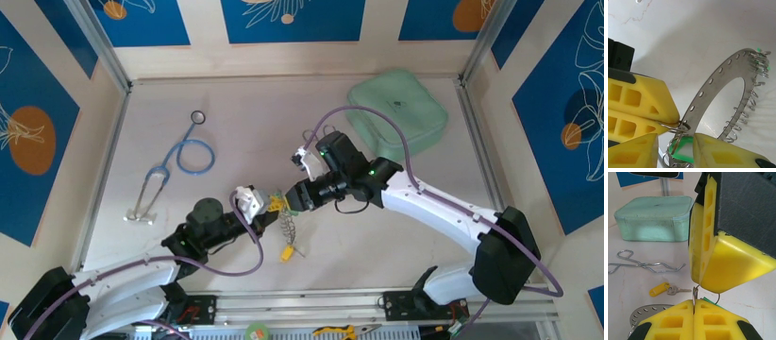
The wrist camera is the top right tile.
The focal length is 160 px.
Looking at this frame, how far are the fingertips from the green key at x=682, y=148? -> 18 millimeters
